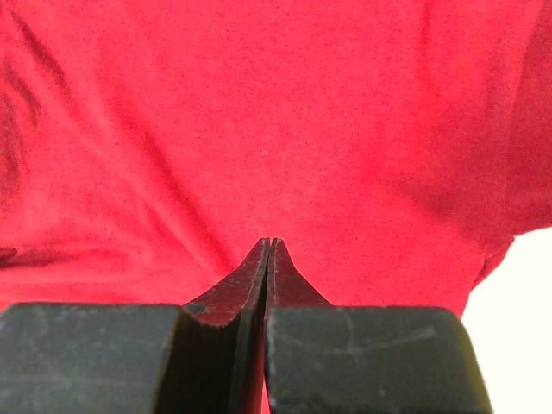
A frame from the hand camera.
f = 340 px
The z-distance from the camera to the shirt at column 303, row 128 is 21 cm.
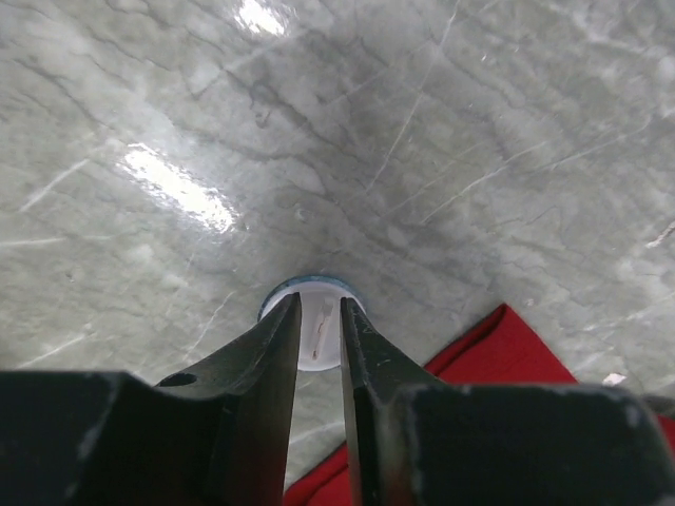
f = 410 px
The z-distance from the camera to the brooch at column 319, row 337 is 16 cm.
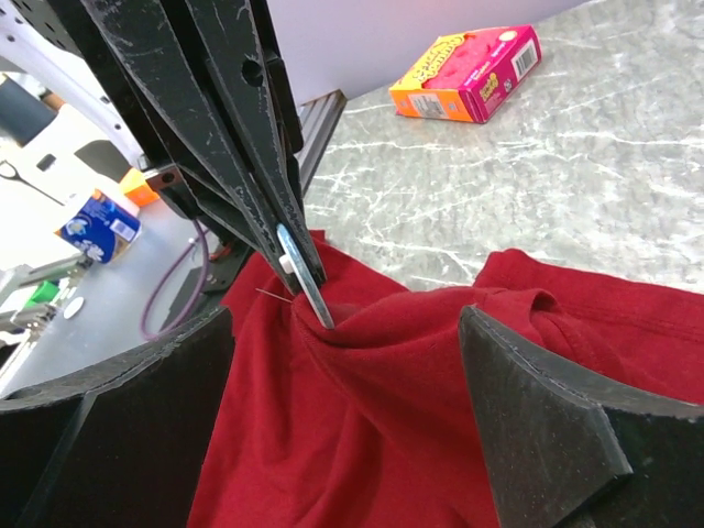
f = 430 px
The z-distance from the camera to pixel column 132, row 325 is 58 cm.
